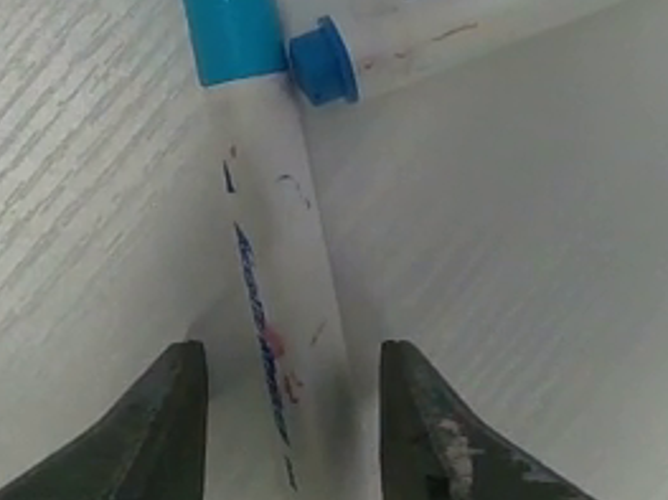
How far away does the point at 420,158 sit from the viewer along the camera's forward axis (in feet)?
0.49

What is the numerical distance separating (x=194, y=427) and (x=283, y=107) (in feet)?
0.15

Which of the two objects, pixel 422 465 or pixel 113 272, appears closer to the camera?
pixel 422 465

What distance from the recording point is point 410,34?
0.454ft

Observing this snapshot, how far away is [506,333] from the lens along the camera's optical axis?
15.4cm

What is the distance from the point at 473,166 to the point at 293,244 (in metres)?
0.03

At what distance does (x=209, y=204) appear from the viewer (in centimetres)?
14.7

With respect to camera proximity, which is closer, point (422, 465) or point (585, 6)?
point (422, 465)

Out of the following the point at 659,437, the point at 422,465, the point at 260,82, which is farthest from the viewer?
the point at 659,437

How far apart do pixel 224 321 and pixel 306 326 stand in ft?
0.05

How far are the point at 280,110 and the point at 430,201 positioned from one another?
2.8 centimetres

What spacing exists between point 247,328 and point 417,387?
3.7cm

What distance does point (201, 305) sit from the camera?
0.491ft

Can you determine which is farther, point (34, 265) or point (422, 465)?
point (34, 265)

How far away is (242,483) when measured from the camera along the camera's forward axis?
6.08 inches

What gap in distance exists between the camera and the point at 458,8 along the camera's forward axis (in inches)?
5.46

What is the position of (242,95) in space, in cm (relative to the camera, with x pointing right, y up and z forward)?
(-1.3, 2.1, 13.6)

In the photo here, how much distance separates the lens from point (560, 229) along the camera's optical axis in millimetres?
152

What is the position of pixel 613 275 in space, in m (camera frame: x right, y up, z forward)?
(0.043, -0.004, 0.154)

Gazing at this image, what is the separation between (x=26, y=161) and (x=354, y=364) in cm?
5.8

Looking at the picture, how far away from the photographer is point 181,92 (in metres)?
0.14

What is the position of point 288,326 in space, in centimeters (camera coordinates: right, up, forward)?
(-0.7, -1.1, 14.3)

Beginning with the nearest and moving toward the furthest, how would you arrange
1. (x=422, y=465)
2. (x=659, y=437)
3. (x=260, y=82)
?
(x=422, y=465), (x=260, y=82), (x=659, y=437)
